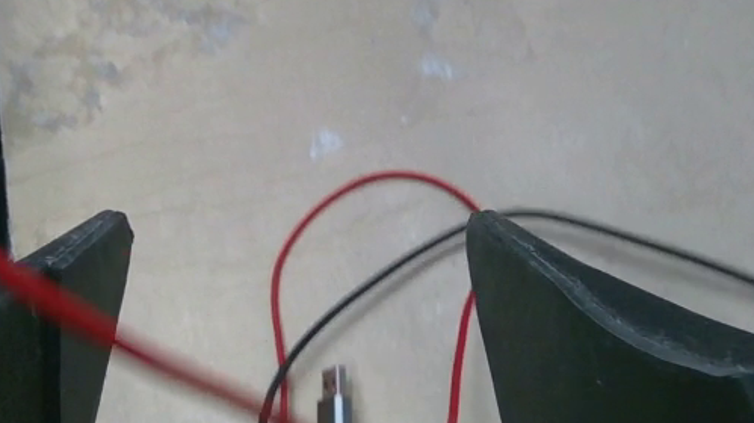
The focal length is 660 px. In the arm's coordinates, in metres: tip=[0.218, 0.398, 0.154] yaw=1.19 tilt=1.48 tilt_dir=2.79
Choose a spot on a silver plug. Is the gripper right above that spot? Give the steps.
Silver plug: at (333, 404)
Where the gripper would land: (402, 381)
Error right in the image ~ -0.028 m
Error up in the image ~ -0.009 m
Image right, in the arm's axes = (cos(yaw), sin(yaw)) = (cos(1.19), sin(1.19)) = (0.372, 0.928)
Image up, in the arm's axes = (-sin(yaw), cos(yaw)) = (-0.928, 0.372)
Move = error right * image right + error up * image up = -0.028 * (0.372, 0.928) + (-0.009) * (-0.928, 0.372) = (-0.002, -0.029) m
Goal = tip + move = (0.218, 0.398) + (-0.002, -0.029) = (0.216, 0.369) m
Distance to move = sqrt((-0.002)**2 + (-0.029)**2) = 0.029 m
Lined up (within 0.02 m)? 0.029 >= 0.02, so no
